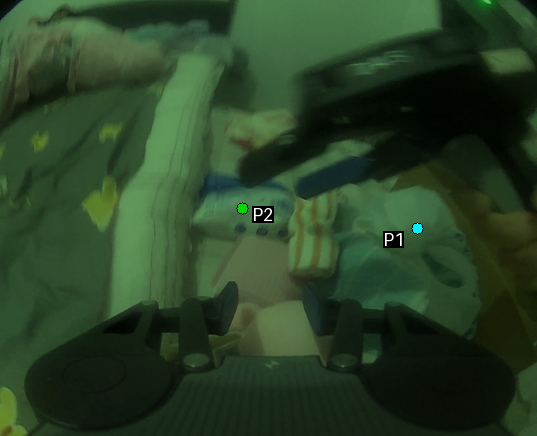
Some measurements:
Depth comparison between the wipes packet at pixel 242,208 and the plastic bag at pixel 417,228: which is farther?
The wipes packet.
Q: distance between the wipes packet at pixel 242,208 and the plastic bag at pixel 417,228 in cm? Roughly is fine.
20 cm.
